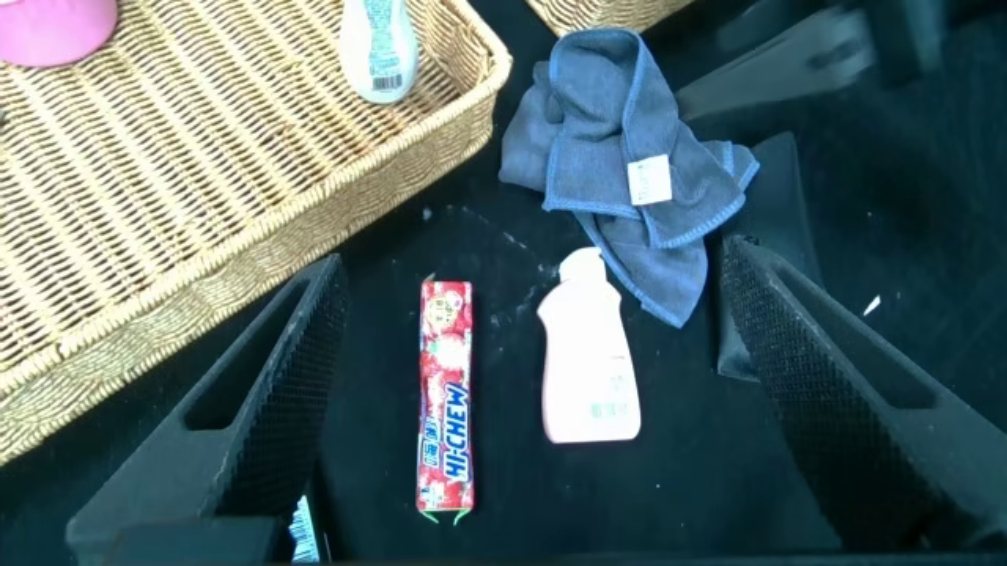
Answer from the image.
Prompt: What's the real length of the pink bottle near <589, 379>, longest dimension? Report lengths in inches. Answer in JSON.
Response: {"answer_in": 4.5}

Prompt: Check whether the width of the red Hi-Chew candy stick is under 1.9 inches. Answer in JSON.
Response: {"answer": true}

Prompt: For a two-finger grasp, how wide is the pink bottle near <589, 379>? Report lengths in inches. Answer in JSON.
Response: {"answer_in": 1.8}

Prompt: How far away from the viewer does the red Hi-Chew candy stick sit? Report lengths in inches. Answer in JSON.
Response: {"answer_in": 10.5}

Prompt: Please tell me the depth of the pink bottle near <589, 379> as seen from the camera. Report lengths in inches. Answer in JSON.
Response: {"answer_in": 11.1}

